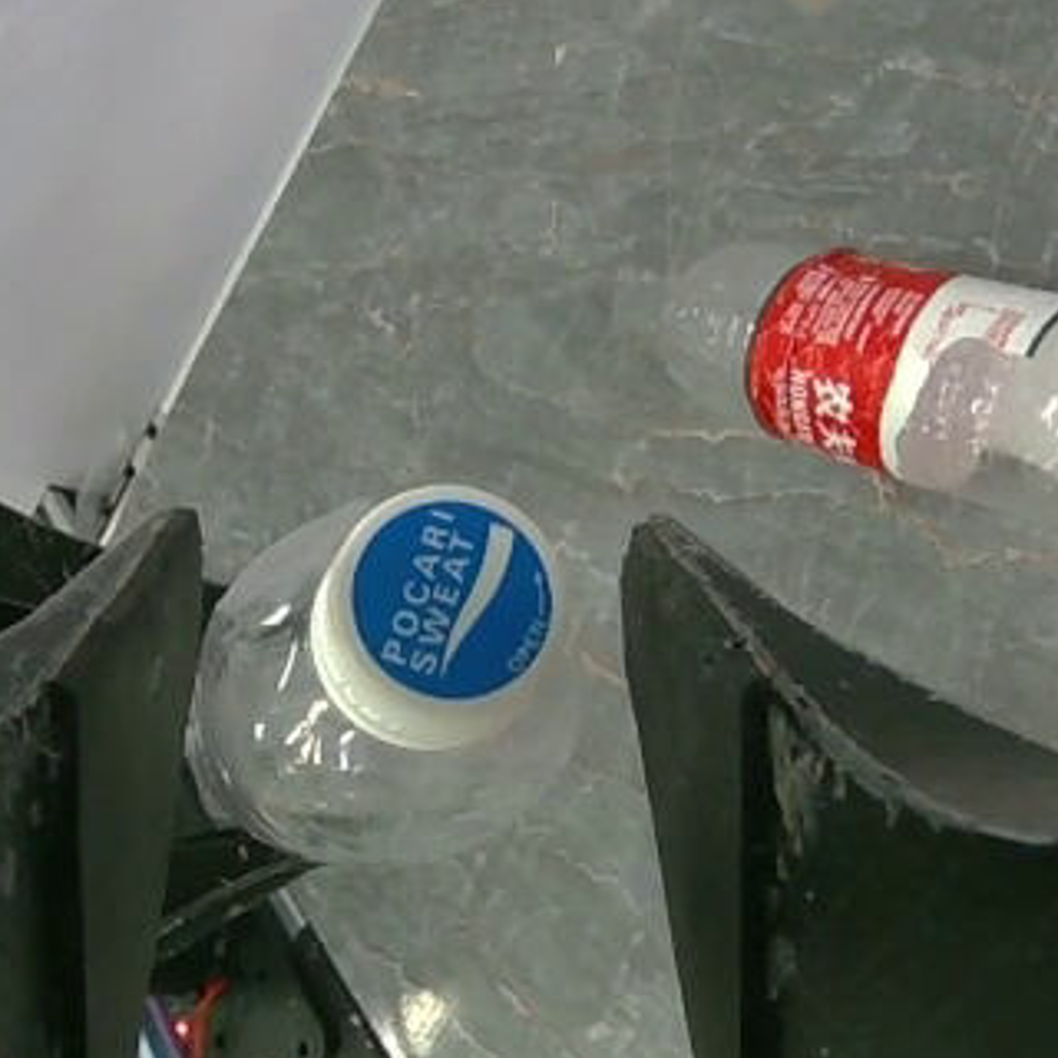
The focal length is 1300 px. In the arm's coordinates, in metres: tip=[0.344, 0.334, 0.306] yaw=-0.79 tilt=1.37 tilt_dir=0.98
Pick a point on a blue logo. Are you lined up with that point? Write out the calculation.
Blue logo: pixel (451, 586)
Going straight down, the gripper lands at: (484, 565)
Gap right in the picture ≈ -0.004 m
Gap up in the picture ≈ -0.002 m
Picture right, in the arm's axes = (cos(yaw), sin(yaw)) = (cos(-0.79), sin(-0.79)) = (0.704, -0.710)
Picture up, in the arm's axes = (-sin(yaw), cos(yaw)) = (0.710, 0.704)
Move = gap right × picture right + gap up × picture up = -0.004 × (0.704, -0.710) + (-0.002) × (0.710, 0.704) = (-0.004, 0.001) m
Goal = tip + move = (0.344, 0.334) + (-0.004, 0.001) = (0.340, 0.335) m
Length of the move = √((-0.004)² + 0.001²) = 0.004 m
Lined up (within 0.02 m)? 0.004 < 0.02, so yes
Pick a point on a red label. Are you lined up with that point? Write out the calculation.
Red label: pixel (834, 328)
Going straight down, the gripper lands at: (484, 565)
Gap right in the picture ≈ -0.049 m, after correcting for the viewing angle (in raw pixels, the point is right of the landing spot)
Gap up in the picture ≈ 0.121 m
Picture right, in the arm's axes = (cos(yaw), sin(yaw)) = (cos(-0.79), sin(-0.79)) = (0.704, -0.710)
Picture up, in the arm's axes = (-sin(yaw), cos(yaw)) = (0.710, 0.704)
Move = gap right × picture right + gap up × picture up = -0.049 × (0.704, -0.710) + 0.121 × (0.710, 0.704) = (0.051, 0.120) m
Goal = tip + move = (0.344, 0.334) + (0.051, 0.120) = (0.395, 0.454) m
Length of the move = √(0.051² + 0.120²) = 0.130 m
Lined up (within 0.02 m)? 0.130 ≥ 0.02, so no
